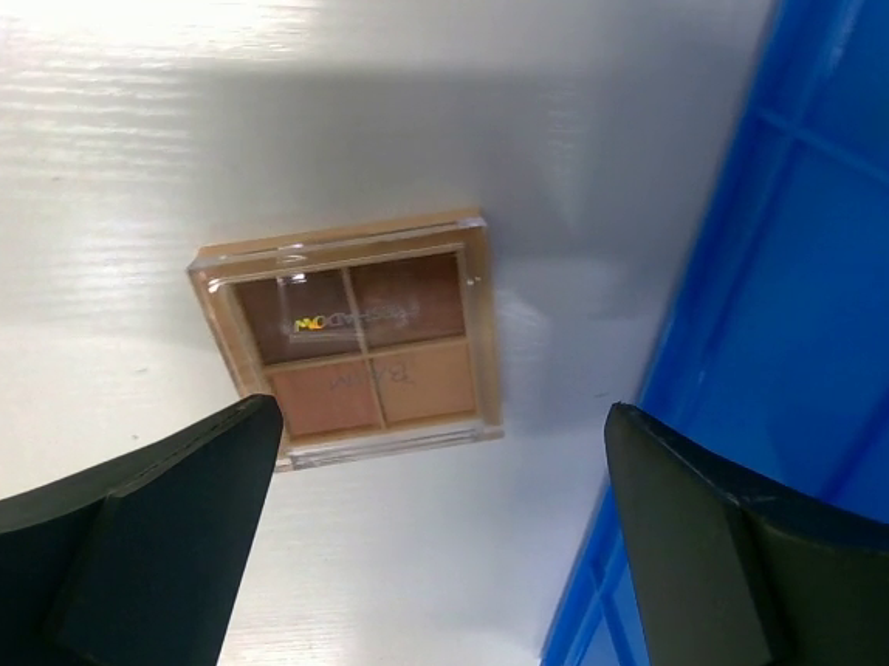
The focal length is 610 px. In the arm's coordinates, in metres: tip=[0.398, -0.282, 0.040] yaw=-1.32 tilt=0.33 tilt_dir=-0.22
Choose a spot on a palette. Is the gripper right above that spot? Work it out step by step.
Palette: at (361, 326)
Going straight down, the gripper lands at: (431, 373)
Offset right in the image: about -0.016 m
Offset up in the image: about 0.017 m
Image right, in the arm's axes = (cos(yaw), sin(yaw)) = (cos(-1.32), sin(-1.32)) = (0.248, -0.969)
Image up, in the arm's axes = (-sin(yaw), cos(yaw)) = (0.969, 0.248)
Move = offset right * image right + offset up * image up = -0.016 * (0.248, -0.969) + 0.017 * (0.969, 0.248) = (0.013, 0.020) m
New position = tip + move = (0.398, -0.282) + (0.013, 0.020) = (0.411, -0.262) m
Length of the move = sqrt(0.013^2 + 0.020^2) = 0.024 m
Lined up (within 0.02 m)? 0.024 >= 0.02, so no
